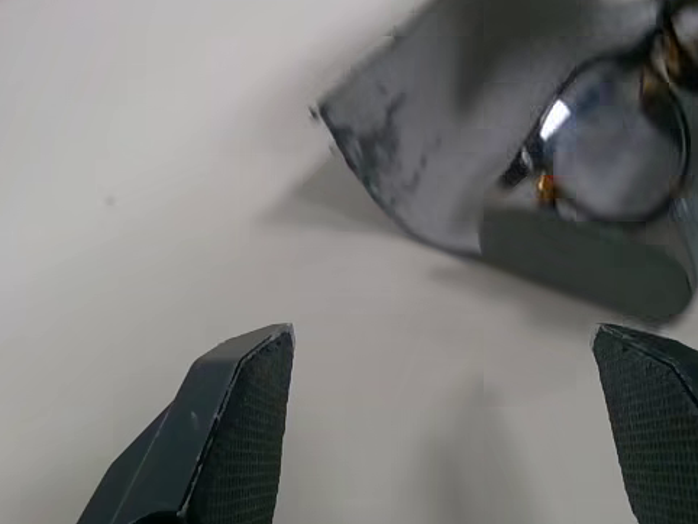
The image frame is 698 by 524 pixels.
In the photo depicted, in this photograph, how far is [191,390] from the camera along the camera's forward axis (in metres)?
0.07

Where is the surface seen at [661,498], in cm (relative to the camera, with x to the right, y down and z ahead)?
(4.3, 3.3, 7.4)

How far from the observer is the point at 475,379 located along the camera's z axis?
142mm

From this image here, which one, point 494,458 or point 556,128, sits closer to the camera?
point 494,458

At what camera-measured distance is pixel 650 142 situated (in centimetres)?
17.1

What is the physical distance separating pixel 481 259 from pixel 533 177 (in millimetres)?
29

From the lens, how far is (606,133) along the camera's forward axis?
177mm

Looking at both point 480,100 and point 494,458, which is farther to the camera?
point 480,100

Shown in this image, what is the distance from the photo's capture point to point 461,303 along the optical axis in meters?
0.16

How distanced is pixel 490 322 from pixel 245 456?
0.10 meters

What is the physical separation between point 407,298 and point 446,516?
6.4 cm

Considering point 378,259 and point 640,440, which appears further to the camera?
point 378,259

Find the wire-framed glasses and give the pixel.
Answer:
(620, 162)

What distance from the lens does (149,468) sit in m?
0.06

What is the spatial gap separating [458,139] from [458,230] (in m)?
0.04

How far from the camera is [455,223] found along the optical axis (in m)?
0.18

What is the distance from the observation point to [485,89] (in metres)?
0.21

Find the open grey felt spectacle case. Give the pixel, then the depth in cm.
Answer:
(623, 255), 13.1 cm

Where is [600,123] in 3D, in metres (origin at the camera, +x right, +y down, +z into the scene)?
(0.080, -0.044, 0.179)
